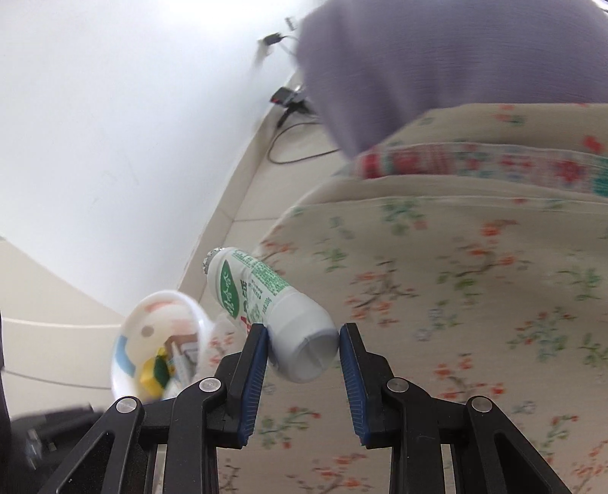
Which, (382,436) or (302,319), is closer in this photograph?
(382,436)

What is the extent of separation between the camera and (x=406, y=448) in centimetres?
4.4

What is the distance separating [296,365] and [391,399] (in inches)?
1.92

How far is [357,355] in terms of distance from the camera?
0.087m

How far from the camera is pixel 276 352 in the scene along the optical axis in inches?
4.09

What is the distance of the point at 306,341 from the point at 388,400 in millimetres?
43

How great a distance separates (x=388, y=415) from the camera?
0.200ft

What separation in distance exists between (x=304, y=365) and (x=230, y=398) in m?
0.045

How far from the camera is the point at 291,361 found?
0.329 ft

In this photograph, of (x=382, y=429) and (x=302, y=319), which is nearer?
(x=382, y=429)

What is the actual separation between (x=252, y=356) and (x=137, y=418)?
0.164 feet

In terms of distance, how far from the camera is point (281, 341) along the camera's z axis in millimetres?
102

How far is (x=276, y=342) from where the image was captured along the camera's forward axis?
0.340ft

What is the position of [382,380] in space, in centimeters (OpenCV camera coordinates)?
(2.6, 4.1, 7.2)

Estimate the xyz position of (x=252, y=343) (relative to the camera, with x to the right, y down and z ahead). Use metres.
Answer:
(-0.021, 0.035, 0.094)

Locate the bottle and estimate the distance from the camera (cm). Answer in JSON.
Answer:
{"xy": [262, 304], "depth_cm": 12.1}

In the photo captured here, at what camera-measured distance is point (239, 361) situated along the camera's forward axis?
0.273ft
